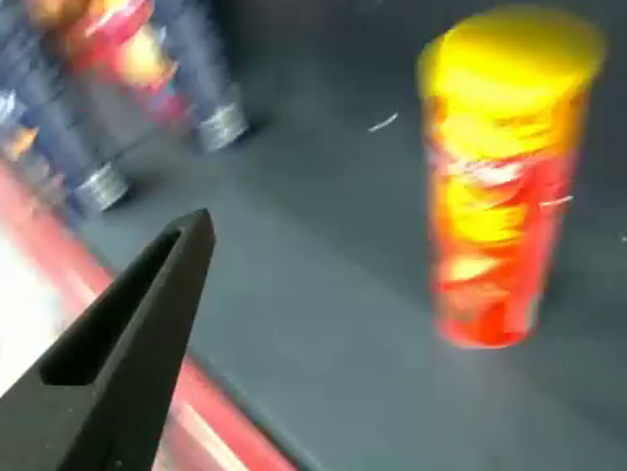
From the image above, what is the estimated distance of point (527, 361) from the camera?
1.119 ft

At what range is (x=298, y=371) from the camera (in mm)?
365

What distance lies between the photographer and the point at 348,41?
52.0 centimetres

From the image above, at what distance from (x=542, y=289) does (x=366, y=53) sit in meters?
0.27

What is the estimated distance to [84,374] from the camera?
3.45 inches

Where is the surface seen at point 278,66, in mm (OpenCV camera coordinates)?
(-36, -189, 623)

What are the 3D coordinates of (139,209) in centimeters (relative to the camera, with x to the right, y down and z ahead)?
(-15.4, -2.2, 50.8)

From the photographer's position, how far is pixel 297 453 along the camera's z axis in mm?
326

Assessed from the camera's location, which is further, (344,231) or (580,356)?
(344,231)

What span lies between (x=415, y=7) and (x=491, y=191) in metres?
0.24

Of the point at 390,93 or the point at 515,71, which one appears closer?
the point at 515,71

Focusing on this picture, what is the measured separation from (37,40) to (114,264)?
0.575 ft

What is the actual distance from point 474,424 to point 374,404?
0.207 ft

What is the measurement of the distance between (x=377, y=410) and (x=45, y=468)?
0.945 feet

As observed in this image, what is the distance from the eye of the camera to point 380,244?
17.06 inches

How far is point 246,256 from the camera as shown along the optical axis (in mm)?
448

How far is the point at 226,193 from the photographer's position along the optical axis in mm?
507

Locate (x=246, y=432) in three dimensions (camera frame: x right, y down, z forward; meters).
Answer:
(-0.041, 0.125, 0.348)

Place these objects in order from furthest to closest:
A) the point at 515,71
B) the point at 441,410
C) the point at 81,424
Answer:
1. the point at 441,410
2. the point at 515,71
3. the point at 81,424

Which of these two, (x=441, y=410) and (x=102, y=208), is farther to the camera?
(x=102, y=208)

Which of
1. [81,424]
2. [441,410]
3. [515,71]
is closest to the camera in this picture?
[81,424]

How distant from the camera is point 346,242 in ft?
1.45

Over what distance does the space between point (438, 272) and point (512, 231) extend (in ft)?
0.45
